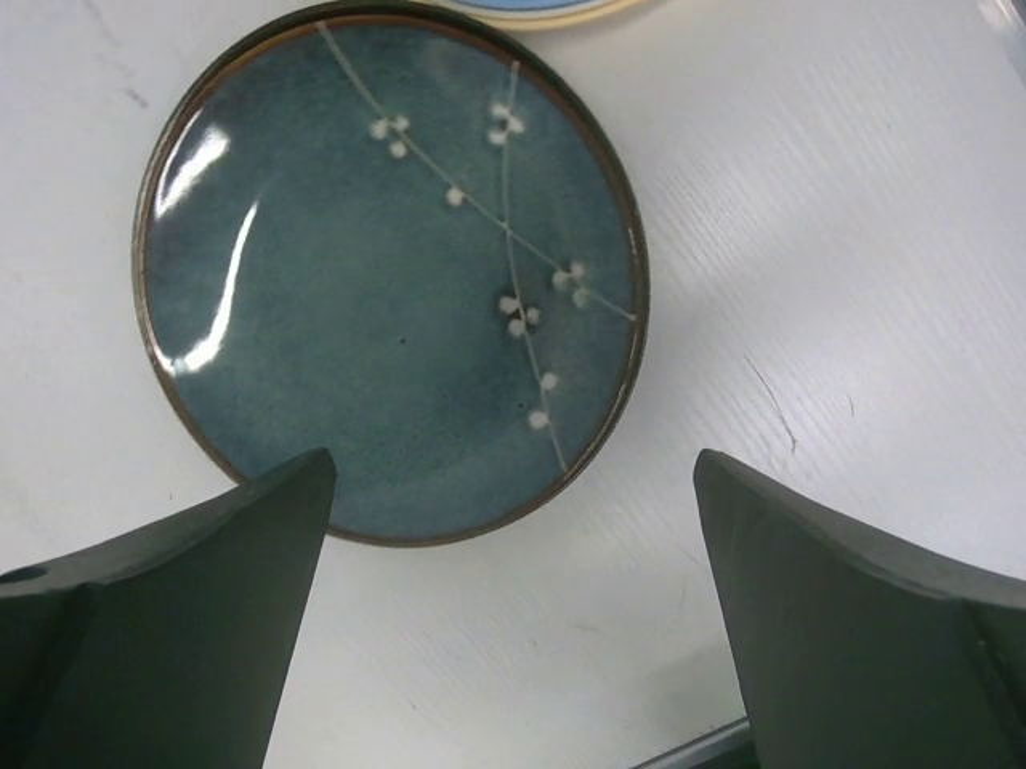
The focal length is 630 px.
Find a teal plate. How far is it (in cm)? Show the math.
Location: (393, 268)
Opposite edges: (135, 273), (646, 273)
Apparent size = 646 − 135 = 511 px
Actual size ≈ 21.7 cm
Distance = focal length × actual size / apparent size = 630 × 21.7 / 511 = 26.8 cm
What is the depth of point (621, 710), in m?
0.320
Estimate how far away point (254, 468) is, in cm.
28.3
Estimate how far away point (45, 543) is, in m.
0.360
